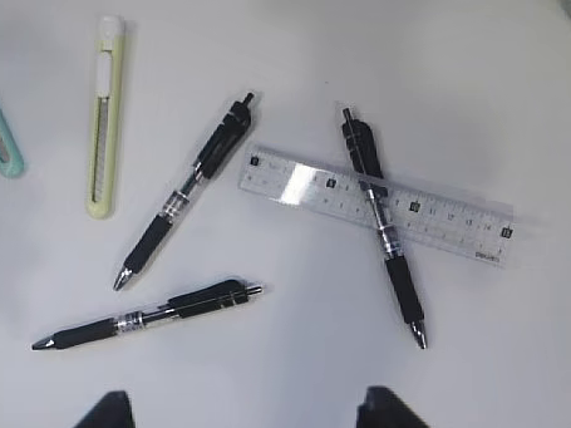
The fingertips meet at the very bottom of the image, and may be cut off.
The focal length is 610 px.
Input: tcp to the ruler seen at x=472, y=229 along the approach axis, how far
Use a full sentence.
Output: Along the gripper's pointing direction, the ruler seen at x=472, y=229 lies ahead of the fingertips by 223 millimetres.
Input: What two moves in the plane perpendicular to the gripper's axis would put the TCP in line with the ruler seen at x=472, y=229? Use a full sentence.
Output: It's 133 millimetres to the right and 45 millimetres down in the gripper's frame.
